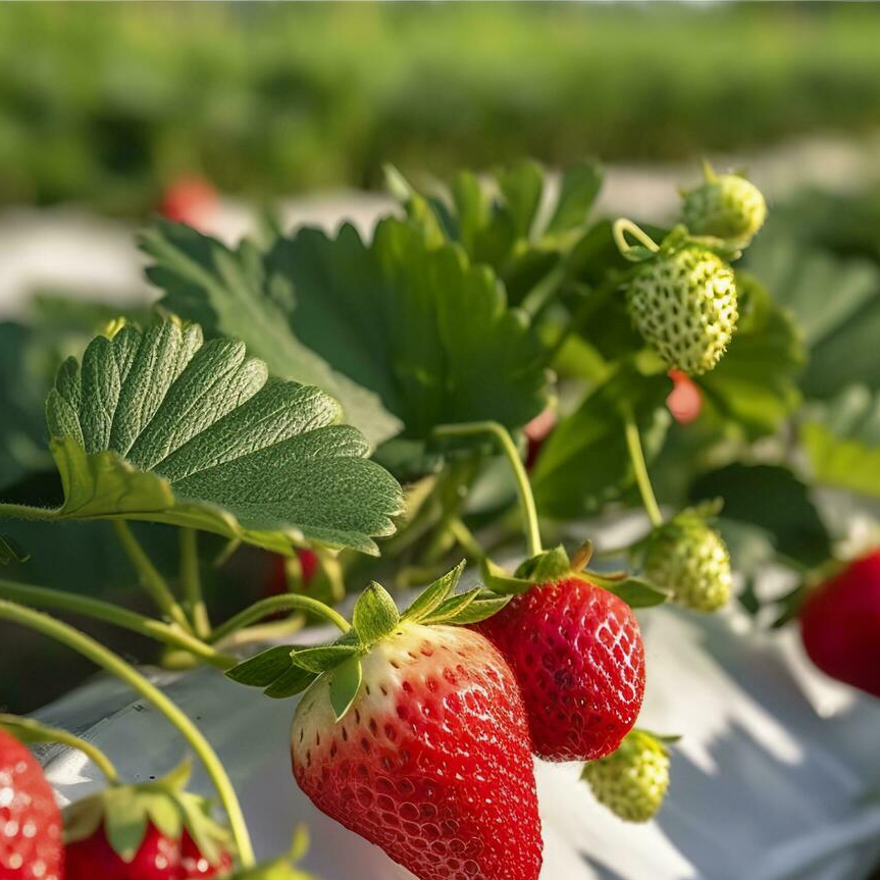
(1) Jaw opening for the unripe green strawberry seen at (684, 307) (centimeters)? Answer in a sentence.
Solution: The breadth of the unripe green strawberry seen at (684, 307) is about 1.8cm.
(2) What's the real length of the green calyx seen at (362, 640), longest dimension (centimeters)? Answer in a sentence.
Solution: Tip to tip, the green calyx seen at (362, 640) measures about 4.4cm.
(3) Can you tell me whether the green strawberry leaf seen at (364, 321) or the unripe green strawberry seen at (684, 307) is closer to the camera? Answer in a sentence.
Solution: Between the green strawberry leaf seen at (364, 321) and the unripe green strawberry seen at (684, 307), the lens is nearest to the unripe green strawberry.
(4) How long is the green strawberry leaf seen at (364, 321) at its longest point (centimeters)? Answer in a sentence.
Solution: Taking its longest dimension, the green strawberry leaf seen at (364, 321) measures about 7.8cm.
